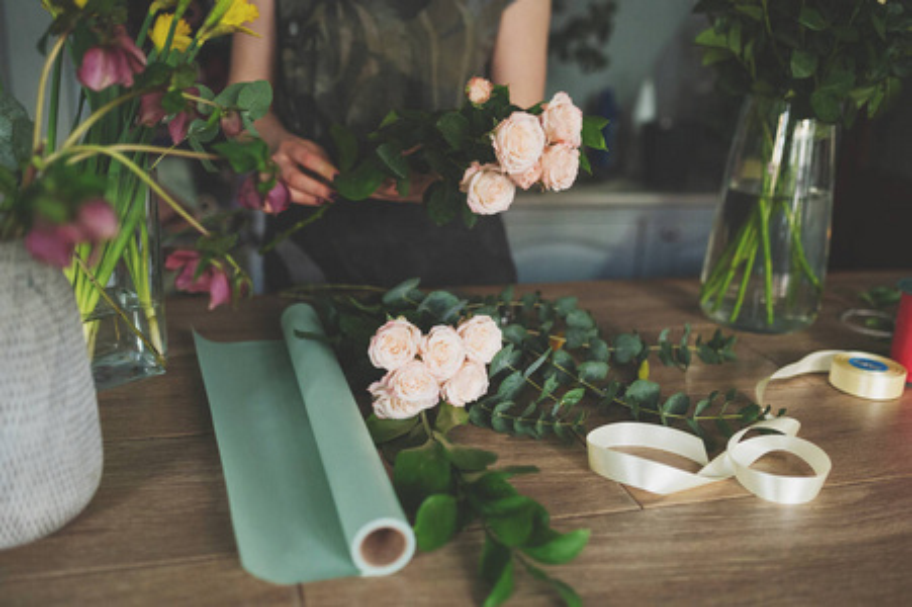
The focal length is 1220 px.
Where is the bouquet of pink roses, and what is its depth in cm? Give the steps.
Pixel: (472, 152)
Opposite edges: (340, 166), (603, 138)
Apparent span = √((603 − 340)² + (166 − 138)²) = 264 px
Actual span ≈ 26.7 cm
Distance from the camera = focal length × actual span / apparent span = 1220 × 26.7 / 264 = 123.4 cm
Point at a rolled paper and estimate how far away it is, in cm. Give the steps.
Pixel: (300, 460)
Opposite edges: (253, 342), (346, 575)
Apparent span = √((346 − 253)² + (575 − 342)²) = 251 px
Actual span ≈ 21.9 cm
Distance from the camera = focal length × actual span / apparent span = 1220 × 21.9 / 251 = 106.4 cm
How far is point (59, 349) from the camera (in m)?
0.953
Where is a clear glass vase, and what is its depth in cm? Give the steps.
Pixel: (771, 221)
Opposite edges: (755, 330), (787, 104)
Apparent span = √((787 − 755)² + (330 − 104)²) = 228 px
Actual span ≈ 28.0 cm
Distance from the camera = focal length × actual span / apparent span = 1220 × 28.0 / 228 = 149.8 cm
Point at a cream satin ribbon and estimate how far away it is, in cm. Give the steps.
Pixel: (741, 448)
Opposite edges: (599, 472), (902, 387)
Apparent span = √((902 − 599)² + (472 − 387)²) = 315 px
Actual span ≈ 29.7 cm
Distance from the camera = focal length × actual span / apparent span = 1220 × 29.7 / 315 = 115.0 cm
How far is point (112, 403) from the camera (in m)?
1.210
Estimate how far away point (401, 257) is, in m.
1.835
